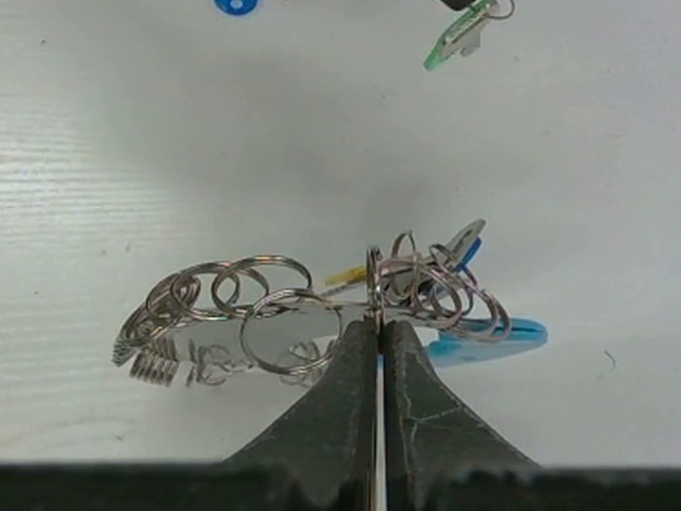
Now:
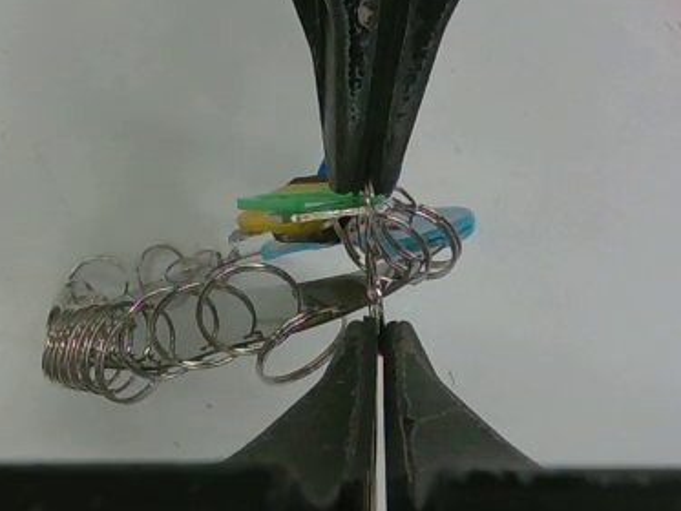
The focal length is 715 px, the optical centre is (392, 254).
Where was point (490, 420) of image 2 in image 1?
[666, 391]
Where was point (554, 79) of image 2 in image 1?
[628, 29]
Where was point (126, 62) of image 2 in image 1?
[209, 157]
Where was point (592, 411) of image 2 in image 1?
out of view
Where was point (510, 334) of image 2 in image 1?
[661, 298]
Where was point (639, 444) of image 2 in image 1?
out of view
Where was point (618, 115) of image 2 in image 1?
out of view
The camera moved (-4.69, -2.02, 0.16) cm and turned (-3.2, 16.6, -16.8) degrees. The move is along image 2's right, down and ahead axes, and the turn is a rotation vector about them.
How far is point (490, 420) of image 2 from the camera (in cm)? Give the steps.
Match in image 1: (666, 391)
Lens distortion: small
Corrected for the turn = (666, 391) rotated by (3.2, -16.6, 16.8) degrees = (406, 383)
Disparity in x = 406 - 490 = -84 px
Pixels from centre = 406 - 392 = 14 px
Depth = (focal length * move right - pixels from centre * move ahead) / disparity = (715 * (-4.69) - 14 * 0.16) / (-84) = (-3353.35 - 2.24) / (-84) = -3355.59 / (-84) = 39.9 cm
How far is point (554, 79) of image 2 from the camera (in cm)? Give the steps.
Match in image 1: (628, 29)
Lens distortion: small
Corrected for the turn = (628, 29) rotated by (3.2, -16.6, 16.8) degrees = (475, 46)
Disparity in x = 475 - 554 = -79 px
Pixels from centre = 475 - 392 = 83 px
Depth = (focal length * move right - pixels from centre * move ahead) / disparity = (715 * (-4.69) - 83 * 0.16) / (-79) = (-3353.35 - 13.28) / (-79) = -3366.63 / (-79) = 42.6 cm
